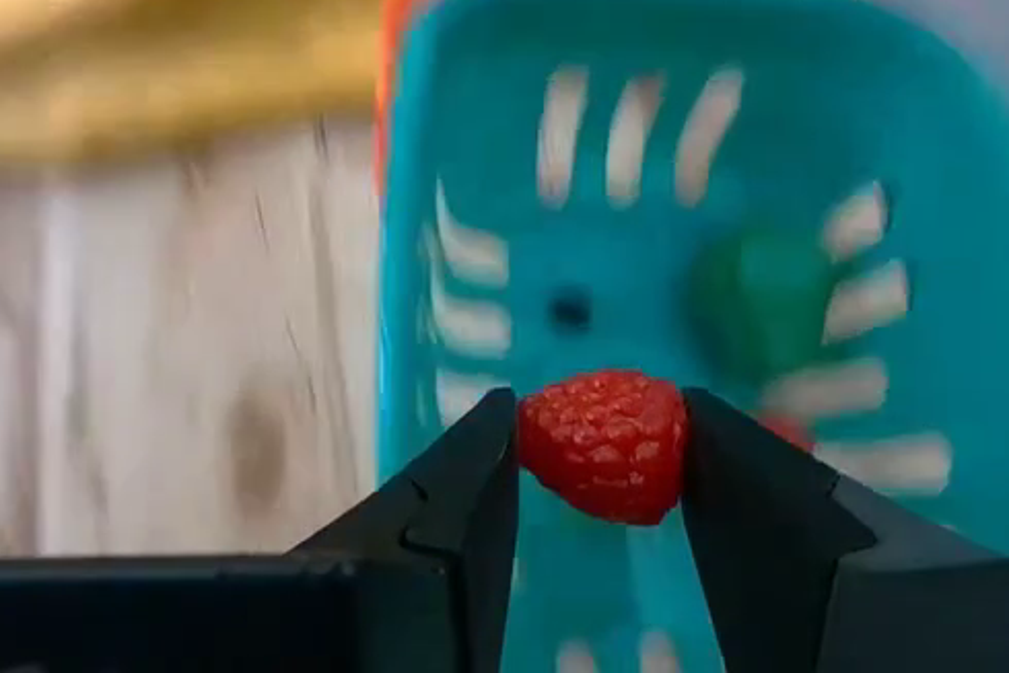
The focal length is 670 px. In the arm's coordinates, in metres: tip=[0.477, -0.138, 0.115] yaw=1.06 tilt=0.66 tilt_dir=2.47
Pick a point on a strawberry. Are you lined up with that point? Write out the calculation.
Strawberry: pixel (602, 443)
Going straight down, the gripper lands at: (609, 424)
Error right in the image ≈ -0.004 m
Error up in the image ≈ -0.005 m
Image right, in the arm's axes = (cos(yaw), sin(yaw)) = (cos(1.06), sin(1.06)) = (0.489, 0.872)
Image up, in the arm's axes = (-sin(yaw), cos(yaw)) = (-0.872, 0.489)
Move = error right * image right + error up * image up = -0.004 * (0.489, 0.872) + (-0.005) * (-0.872, 0.489) = (0.002, -0.006) m
New position = tip + move = (0.477, -0.138) + (0.002, -0.006) = (0.479, -0.144) m
Length of the move = sqrt(0.002^2 + (-0.006)^2) = 0.006 m
Lined up (within 0.02 m)? 0.006 < 0.02, so yes
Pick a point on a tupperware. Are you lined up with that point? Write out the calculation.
Tupperware: pixel (752, 241)
Going straight down, the gripper lands at: (609, 424)
Error right in the image ≈ 0.068 m
Error up in the image ≈ 0.073 m
Image right, in the arm's axes = (cos(yaw), sin(yaw)) = (cos(1.06), sin(1.06)) = (0.489, 0.872)
Image up, in the arm's axes = (-sin(yaw), cos(yaw)) = (-0.872, 0.489)
Move = error right * image right + error up * image up = 0.068 * (0.489, 0.872) + 0.073 * (-0.872, 0.489) = (-0.030, 0.095) m
New position = tip + move = (0.477, -0.138) + (-0.030, 0.095) = (0.447, -0.043) m
Length of the move = sqrt((-0.030)^2 + 0.095^2) = 0.100 m
Lined up (within 0.02 m)? 0.100 >= 0.02, so no
